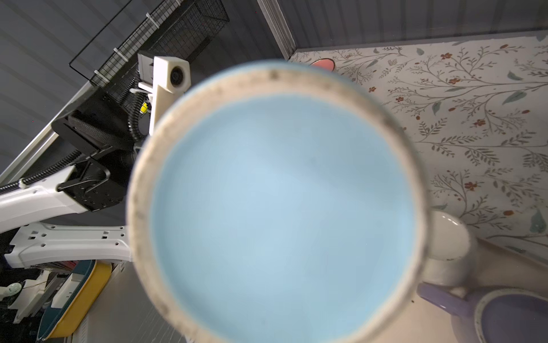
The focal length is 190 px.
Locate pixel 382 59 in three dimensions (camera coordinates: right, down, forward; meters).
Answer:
(0.314, -0.267, 0.509)

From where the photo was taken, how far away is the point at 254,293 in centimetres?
9.2

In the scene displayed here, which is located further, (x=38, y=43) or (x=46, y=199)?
(x=38, y=43)

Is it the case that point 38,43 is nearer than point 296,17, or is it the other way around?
point 38,43

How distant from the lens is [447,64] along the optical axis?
0.40 meters

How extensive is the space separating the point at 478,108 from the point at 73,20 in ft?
2.86

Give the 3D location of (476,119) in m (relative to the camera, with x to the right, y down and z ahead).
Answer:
(0.363, -0.077, 0.328)

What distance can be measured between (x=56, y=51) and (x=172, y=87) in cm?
49.9

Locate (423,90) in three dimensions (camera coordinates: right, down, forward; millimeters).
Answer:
(336, -151, 404)

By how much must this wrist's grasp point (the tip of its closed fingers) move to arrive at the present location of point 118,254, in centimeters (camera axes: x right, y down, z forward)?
(-30.0, 12.0, 30.5)

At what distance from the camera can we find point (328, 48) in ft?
2.19

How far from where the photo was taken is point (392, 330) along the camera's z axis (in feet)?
0.85

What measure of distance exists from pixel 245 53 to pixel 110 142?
0.64 m

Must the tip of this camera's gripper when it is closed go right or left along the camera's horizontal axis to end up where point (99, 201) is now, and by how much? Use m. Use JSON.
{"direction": "left", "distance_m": 0.247}

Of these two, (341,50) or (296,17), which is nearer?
(341,50)

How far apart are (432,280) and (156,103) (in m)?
0.35

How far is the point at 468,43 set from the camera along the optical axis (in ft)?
1.31

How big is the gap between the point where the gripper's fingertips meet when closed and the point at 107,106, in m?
0.27

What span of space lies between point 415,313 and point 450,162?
22.6cm

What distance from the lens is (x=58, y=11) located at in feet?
1.46

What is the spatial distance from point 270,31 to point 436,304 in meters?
0.88

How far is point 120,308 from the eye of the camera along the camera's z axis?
1.903ft

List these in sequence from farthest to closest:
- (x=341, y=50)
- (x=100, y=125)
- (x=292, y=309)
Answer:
(x=341, y=50) → (x=100, y=125) → (x=292, y=309)

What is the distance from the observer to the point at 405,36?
519 mm

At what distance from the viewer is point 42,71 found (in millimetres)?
462

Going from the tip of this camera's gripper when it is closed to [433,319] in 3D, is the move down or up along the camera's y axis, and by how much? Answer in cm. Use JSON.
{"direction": "down", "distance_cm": 13.0}

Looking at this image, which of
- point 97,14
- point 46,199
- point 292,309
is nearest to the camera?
point 292,309
